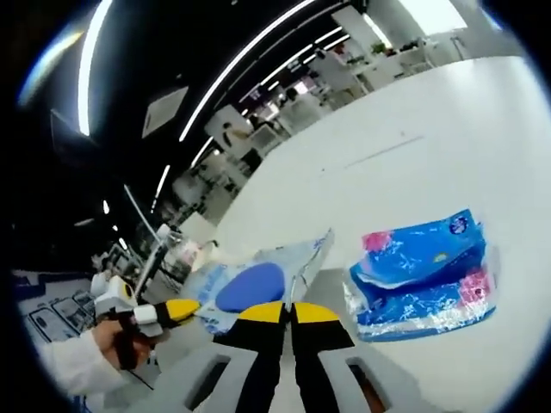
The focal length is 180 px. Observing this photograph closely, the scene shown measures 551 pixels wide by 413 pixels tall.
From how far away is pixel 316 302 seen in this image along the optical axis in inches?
7.41

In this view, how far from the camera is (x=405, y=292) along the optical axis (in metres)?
0.119

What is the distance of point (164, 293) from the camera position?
1292 millimetres

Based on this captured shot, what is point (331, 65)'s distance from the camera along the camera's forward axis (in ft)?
5.948

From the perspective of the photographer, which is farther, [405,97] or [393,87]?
[393,87]

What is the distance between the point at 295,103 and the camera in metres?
2.181

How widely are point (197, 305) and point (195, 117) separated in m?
4.958

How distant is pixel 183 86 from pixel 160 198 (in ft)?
10.228

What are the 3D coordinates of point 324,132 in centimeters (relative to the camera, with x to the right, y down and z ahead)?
(14.8, -31.0, 63.0)

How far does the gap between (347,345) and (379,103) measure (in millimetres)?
677

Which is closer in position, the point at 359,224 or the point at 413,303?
the point at 413,303

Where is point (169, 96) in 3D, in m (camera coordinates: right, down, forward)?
(-1.916, -1.953, 2.081)

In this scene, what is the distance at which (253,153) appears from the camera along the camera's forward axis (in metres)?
3.141

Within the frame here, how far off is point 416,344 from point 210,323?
21.0cm

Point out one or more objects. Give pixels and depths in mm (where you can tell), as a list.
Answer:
- table [414,172]: 207 mm
- blue tissue pack [426,280]: 107 mm
- white sleeve [64,366]
- wipes pack [250,288]

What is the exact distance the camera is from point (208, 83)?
302.1 cm

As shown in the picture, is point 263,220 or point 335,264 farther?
point 263,220

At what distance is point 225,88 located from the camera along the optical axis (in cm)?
399.1
